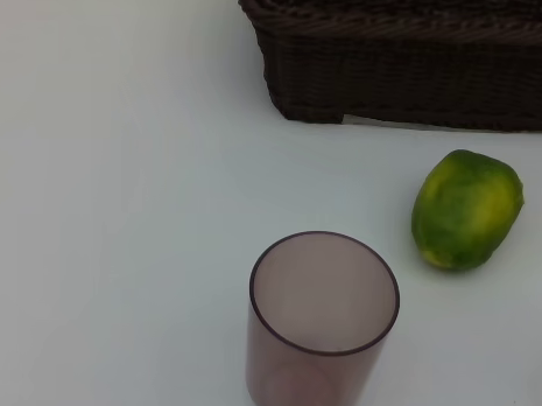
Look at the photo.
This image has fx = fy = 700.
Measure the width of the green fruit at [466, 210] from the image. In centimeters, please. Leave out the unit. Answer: 6.1
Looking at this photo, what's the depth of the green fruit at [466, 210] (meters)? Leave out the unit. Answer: 0.428
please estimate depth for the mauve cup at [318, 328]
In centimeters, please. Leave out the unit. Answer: 38.7
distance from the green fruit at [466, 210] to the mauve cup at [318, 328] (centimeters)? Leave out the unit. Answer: 12.2
